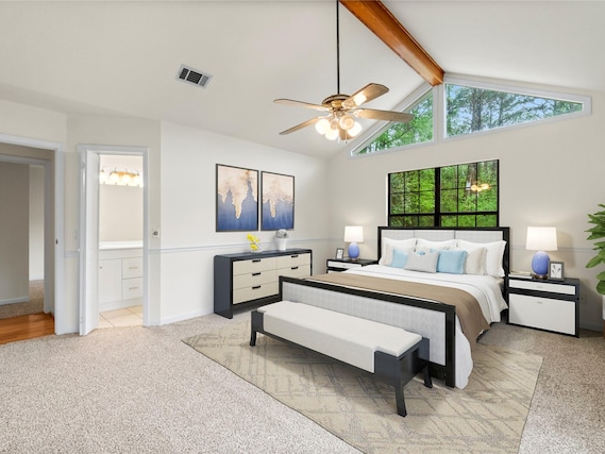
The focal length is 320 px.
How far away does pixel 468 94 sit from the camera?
190 inches

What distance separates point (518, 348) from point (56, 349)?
15.7 ft

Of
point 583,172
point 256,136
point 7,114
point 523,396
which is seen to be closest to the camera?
point 523,396

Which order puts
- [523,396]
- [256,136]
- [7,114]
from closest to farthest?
[523,396] < [7,114] < [256,136]

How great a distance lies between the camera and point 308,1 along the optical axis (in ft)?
9.76

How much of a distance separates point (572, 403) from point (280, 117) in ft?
14.3

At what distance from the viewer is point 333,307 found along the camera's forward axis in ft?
10.8

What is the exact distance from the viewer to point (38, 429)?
6.43 ft

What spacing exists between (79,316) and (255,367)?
2.36m

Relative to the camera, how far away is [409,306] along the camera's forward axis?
272cm

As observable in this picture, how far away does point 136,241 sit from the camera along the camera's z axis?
5.53 meters

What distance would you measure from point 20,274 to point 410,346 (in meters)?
5.76

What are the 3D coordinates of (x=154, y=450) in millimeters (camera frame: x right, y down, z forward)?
(-857, 1292, 1807)

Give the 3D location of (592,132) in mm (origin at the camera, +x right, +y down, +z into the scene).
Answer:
(3458, -1129, 3902)

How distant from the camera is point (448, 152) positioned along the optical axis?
5.02 metres

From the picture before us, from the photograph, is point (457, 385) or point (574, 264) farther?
point (574, 264)

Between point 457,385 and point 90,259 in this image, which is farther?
point 90,259

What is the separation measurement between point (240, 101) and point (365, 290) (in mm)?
2835

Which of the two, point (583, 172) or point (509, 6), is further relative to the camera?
point (583, 172)

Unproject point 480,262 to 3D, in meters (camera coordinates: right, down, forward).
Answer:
(2.29, 0.45, 4.18)

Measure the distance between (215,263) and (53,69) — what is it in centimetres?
284

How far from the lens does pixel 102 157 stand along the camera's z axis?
18.3 ft

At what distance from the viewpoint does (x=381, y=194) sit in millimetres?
5780
